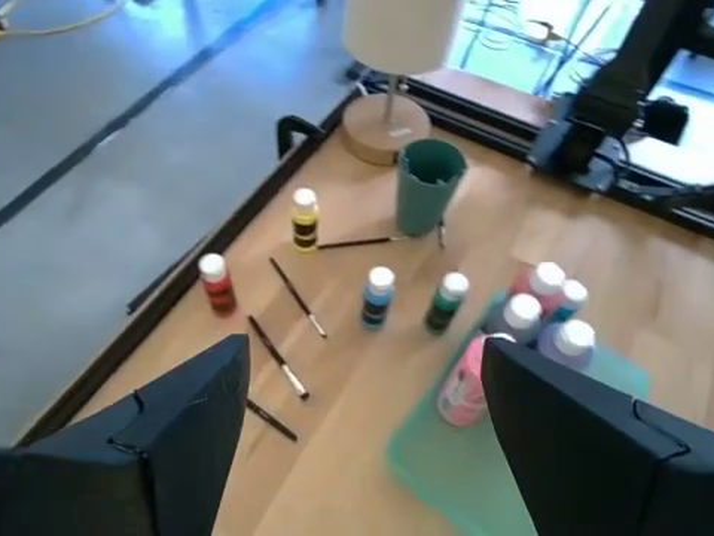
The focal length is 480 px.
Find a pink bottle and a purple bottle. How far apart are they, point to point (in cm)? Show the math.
Pink bottle: at (539, 283), depth ≈ 46.6 cm
Purple bottle: at (568, 340), depth ≈ 42.8 cm
Offset across the image ≈ 5.1 cm
Depth offset = 46.6 - 42.8 = 3.8 cm
Straight-line distance = √(offset across the image² + depth offset²) = √(5.1² + 3.8²) = 6.4 cm
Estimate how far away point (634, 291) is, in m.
0.65
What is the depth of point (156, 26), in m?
2.49
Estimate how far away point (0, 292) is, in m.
1.59
